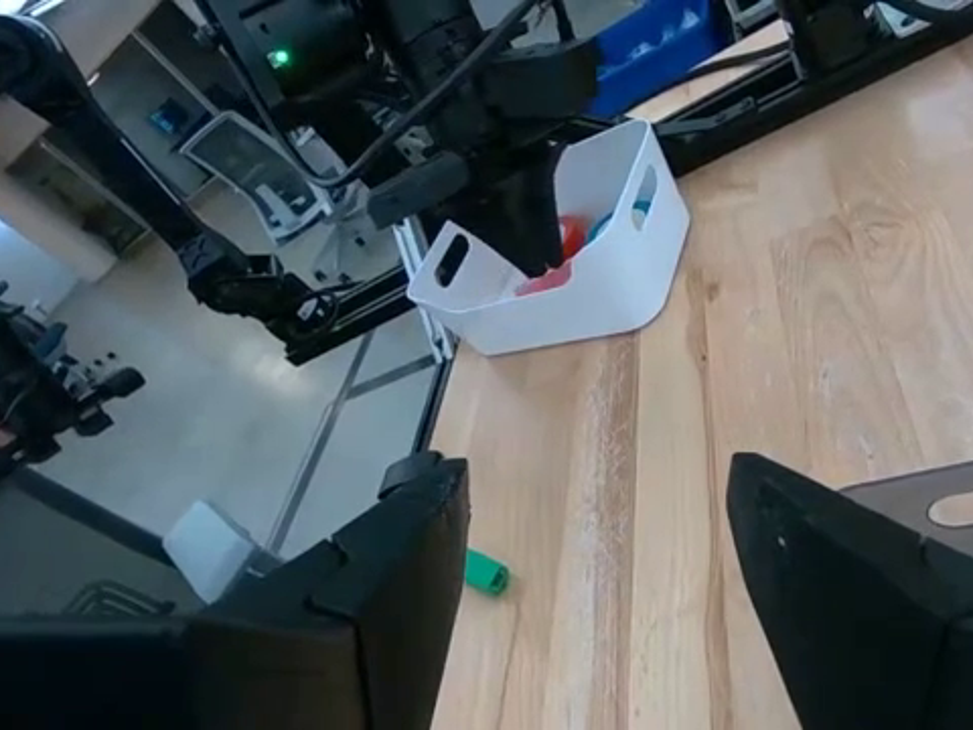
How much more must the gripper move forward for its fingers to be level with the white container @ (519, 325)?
14.7 inches
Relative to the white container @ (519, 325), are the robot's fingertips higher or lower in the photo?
lower
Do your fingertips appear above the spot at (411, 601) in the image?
yes
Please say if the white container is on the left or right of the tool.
left
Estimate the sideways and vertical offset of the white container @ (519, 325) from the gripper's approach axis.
0.8 inches to the left, then 3.3 inches down
